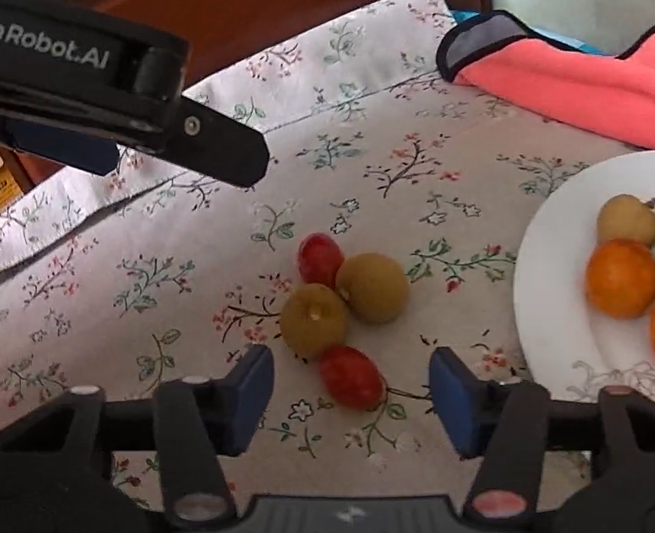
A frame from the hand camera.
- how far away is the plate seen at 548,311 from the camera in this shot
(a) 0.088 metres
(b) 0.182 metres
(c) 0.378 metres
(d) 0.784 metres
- (b) 0.182 metres
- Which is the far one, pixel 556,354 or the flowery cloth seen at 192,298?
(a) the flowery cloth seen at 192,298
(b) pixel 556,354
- (a) the flowery cloth seen at 192,298
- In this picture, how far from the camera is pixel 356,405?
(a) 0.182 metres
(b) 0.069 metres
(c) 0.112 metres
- (a) 0.182 metres
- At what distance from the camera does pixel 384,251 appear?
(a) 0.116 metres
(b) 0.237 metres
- (b) 0.237 metres
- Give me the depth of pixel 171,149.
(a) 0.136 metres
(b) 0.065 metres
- (a) 0.136 metres
